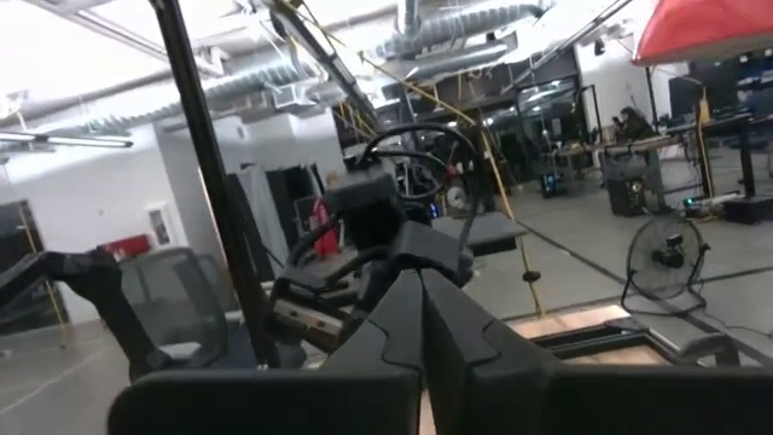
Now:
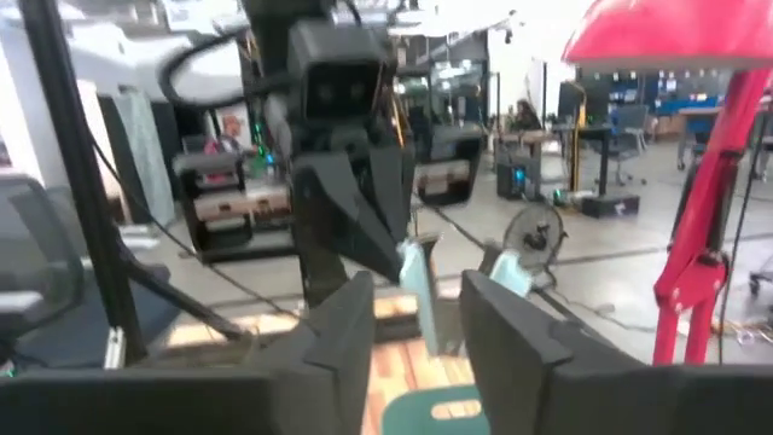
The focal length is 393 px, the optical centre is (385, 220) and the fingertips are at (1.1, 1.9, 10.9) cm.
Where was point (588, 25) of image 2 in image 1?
[657, 23]
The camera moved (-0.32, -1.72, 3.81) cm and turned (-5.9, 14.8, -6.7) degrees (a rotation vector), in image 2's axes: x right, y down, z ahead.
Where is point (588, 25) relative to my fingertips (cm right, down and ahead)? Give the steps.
Match in image 1: (657, 23)
Lens distortion: small
Corrected for the turn = (657, 23) rotated by (5.9, -14.8, 6.7) degrees = (557, 26)
Shift in x = 557 − 588 = -31 px
Pixels from centre = 557 − 385 = 172 px
Depth = (focal length × move right − pixels from centre × move ahead) ÷ shift = (393 × (-0.32) − 172 × 3.81) ÷ (-31) = (-125.76 − 655.32) ÷ (-31) = -781.08 ÷ (-31) = 25.2 cm
Right of the camera ≈ 13.2 cm
Down from the camera ≈ -12.6 cm
From the fingertips = (right, down, depth) − fingertips = (13.2, -12.6, 25.2) − (1.1, 1.9, 10.9) = (12.1, -14.5, 14.3) cm
Between the fingers? no
